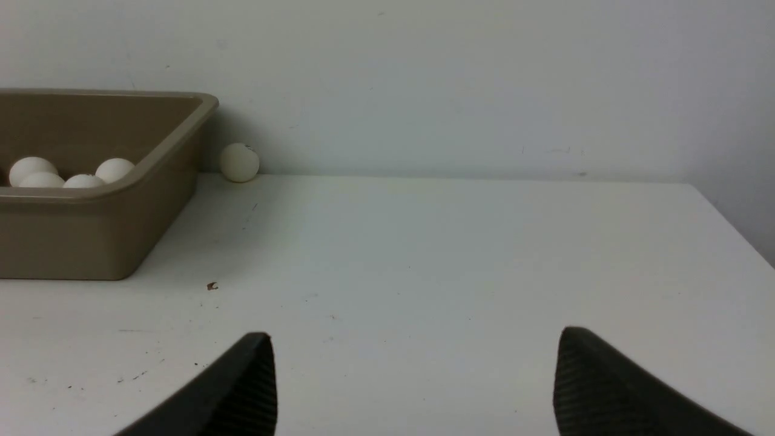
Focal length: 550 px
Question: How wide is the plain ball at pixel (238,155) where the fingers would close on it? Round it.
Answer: 4 centimeters

